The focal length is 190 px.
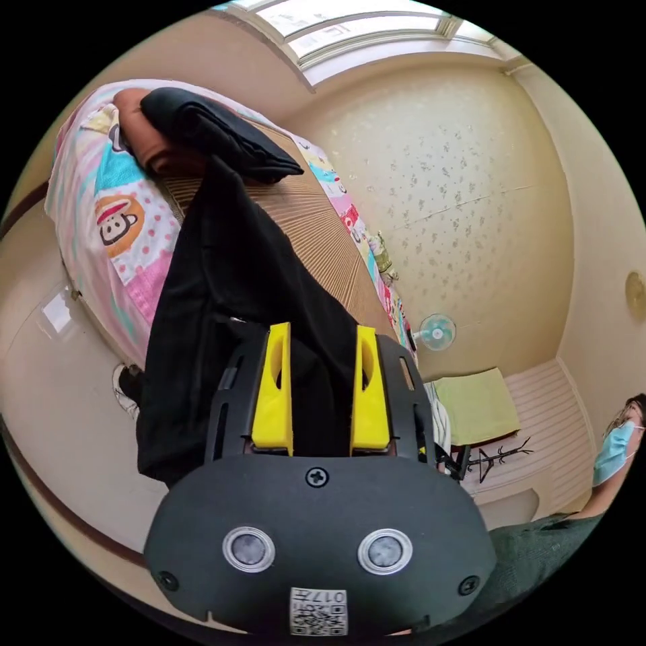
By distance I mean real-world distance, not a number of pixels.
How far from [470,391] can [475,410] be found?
32.0cm

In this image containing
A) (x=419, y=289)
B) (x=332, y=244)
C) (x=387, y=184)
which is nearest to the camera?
(x=332, y=244)

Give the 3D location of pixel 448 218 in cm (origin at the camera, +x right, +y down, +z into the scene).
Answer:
(130.7, -117.9, 154.9)

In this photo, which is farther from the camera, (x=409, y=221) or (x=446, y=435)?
(x=409, y=221)

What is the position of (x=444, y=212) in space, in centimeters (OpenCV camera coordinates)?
(125.3, -122.5, 153.1)

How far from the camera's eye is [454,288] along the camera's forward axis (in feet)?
6.470

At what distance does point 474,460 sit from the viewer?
178.3 centimetres

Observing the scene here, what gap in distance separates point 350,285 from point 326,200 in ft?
1.992

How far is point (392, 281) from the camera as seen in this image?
2.147 meters

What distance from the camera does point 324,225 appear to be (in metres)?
0.816

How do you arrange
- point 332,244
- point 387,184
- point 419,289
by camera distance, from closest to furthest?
point 332,244 < point 387,184 < point 419,289

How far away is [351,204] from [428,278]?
1213 millimetres

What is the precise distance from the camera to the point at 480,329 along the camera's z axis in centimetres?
215.6

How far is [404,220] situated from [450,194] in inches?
23.77

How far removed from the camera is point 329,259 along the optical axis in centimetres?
74.5

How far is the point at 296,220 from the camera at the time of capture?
59.8 centimetres

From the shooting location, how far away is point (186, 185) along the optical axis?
0.237 m

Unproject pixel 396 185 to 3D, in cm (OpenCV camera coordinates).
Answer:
(72.5, -145.9, 150.8)

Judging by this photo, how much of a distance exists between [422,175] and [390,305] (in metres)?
1.398

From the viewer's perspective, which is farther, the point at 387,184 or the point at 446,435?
the point at 387,184

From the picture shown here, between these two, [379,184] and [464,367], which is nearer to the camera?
[379,184]

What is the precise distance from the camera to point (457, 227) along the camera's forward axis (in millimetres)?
1572

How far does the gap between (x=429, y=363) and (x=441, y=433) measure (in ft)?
6.717
